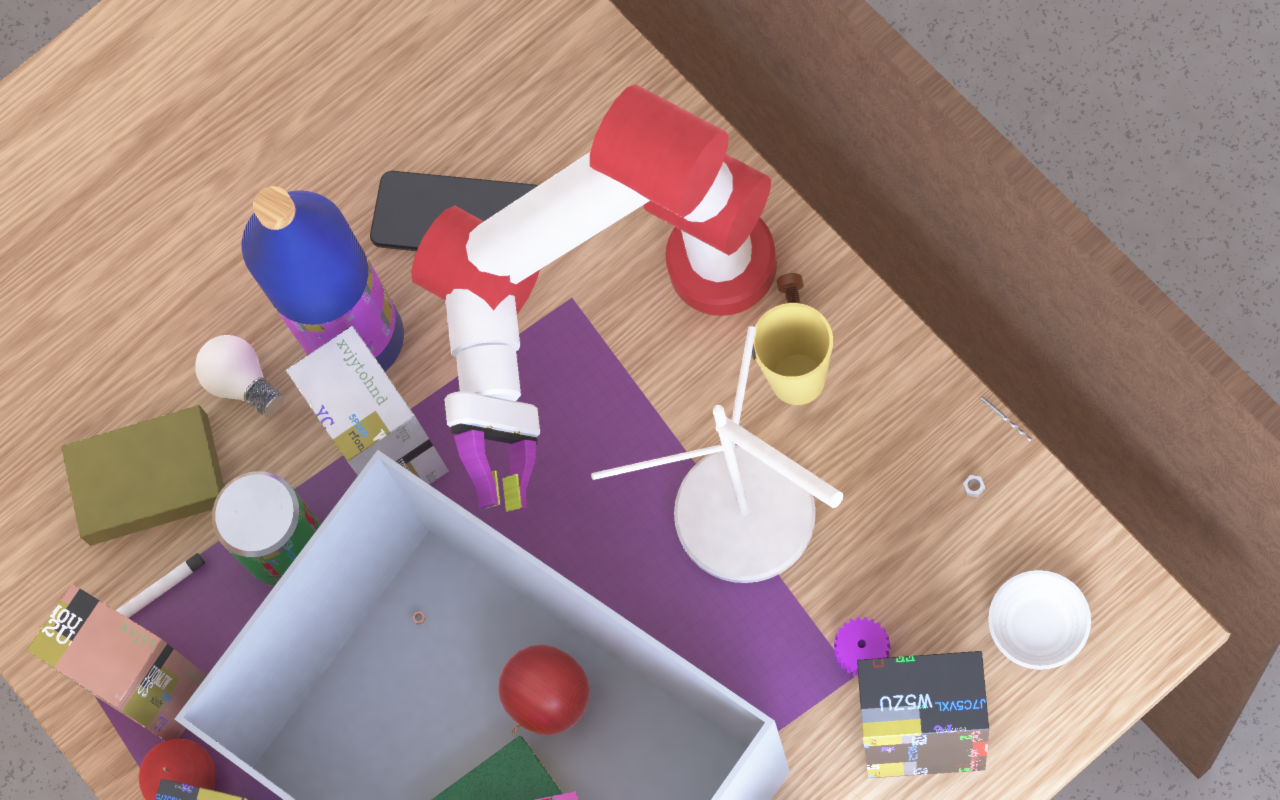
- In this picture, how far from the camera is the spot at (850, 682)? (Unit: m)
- I'd estimate 2.20 m.
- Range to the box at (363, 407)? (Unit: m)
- Looks like 2.15 m.
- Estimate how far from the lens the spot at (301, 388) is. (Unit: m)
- That's 2.16 m.
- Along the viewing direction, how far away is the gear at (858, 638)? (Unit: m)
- The camera is 2.18 m from the gear at (858, 638).
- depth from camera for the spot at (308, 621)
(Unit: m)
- 2.14 m.
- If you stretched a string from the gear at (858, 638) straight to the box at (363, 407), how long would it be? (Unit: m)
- My estimate is 0.45 m.
